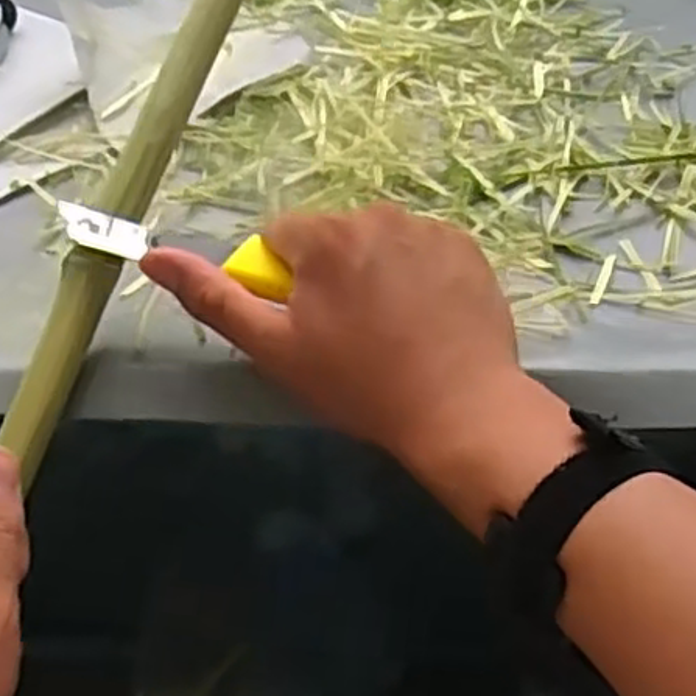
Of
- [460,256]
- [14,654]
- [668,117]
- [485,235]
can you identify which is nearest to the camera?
[14,654]

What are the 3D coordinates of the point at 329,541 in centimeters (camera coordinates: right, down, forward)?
(-2.4, 25.1, 126.1)

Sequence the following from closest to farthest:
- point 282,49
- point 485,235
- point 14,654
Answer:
point 14,654 < point 485,235 < point 282,49

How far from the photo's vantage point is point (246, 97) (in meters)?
0.56

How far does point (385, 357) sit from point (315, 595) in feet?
3.06

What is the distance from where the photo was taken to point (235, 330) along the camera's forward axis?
15.73 inches

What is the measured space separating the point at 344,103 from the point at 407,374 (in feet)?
0.75

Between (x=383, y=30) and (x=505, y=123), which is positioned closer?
(x=505, y=123)

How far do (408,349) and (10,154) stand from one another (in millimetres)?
276

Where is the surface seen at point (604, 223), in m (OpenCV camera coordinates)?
(0.128, -0.062, 0.489)

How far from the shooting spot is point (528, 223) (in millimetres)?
485

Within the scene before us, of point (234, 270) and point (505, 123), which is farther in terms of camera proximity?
point (505, 123)

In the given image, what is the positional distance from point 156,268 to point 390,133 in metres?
0.18

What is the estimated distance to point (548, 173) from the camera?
1.689ft

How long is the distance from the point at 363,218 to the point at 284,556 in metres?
0.94

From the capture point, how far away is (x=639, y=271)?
1.507 feet

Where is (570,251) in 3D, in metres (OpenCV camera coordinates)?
(0.107, -0.046, 0.469)

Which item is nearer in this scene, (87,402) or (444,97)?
(87,402)

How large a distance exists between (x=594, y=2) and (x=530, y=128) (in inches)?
6.20

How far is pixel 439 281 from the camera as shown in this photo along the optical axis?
0.38m

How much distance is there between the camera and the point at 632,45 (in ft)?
1.97

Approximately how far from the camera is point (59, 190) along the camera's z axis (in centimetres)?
53.6

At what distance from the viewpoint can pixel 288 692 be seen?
121.8cm
